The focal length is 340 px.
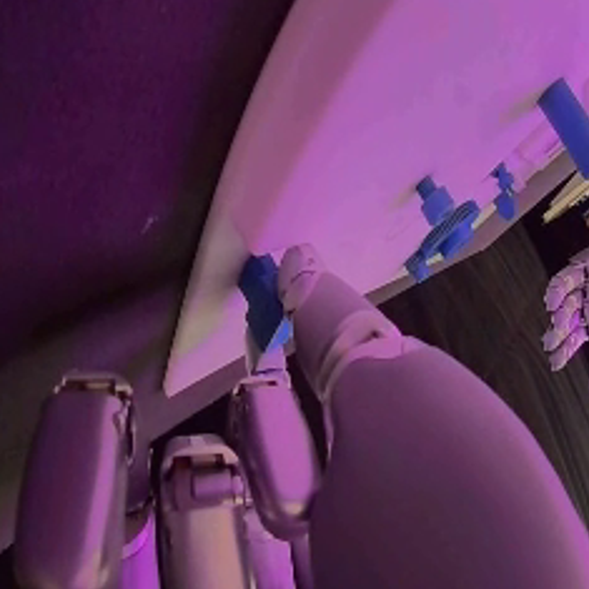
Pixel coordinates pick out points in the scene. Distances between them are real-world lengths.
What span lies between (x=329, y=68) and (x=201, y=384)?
0.641ft

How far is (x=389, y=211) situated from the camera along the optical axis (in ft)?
0.483

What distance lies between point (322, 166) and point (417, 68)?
0.030 metres

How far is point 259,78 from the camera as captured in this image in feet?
0.252

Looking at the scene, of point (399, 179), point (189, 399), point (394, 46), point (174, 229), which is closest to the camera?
point (394, 46)

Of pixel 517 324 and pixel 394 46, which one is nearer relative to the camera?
pixel 394 46

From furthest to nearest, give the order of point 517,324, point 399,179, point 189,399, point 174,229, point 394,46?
point 517,324, point 189,399, point 399,179, point 174,229, point 394,46

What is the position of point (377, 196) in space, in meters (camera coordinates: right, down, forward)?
(0.030, -0.030, 0.125)

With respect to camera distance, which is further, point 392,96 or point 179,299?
point 179,299

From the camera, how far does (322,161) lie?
0.083 metres

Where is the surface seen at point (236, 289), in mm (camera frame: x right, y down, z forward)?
(-25, -2, 146)

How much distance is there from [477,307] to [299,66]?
1432 mm

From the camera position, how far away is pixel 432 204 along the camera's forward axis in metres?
0.125

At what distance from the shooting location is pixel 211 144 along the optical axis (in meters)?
0.085

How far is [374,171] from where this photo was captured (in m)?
0.106

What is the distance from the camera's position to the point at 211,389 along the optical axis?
25.1 centimetres

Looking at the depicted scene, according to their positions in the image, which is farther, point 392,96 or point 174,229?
point 174,229

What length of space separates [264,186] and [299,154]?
0.045 ft

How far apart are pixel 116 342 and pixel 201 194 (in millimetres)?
57

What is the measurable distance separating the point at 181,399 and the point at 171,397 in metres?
0.011

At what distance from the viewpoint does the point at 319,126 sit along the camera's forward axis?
72mm

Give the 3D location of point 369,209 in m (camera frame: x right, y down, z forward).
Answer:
(0.029, -0.027, 0.132)

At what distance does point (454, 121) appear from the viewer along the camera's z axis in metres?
0.104
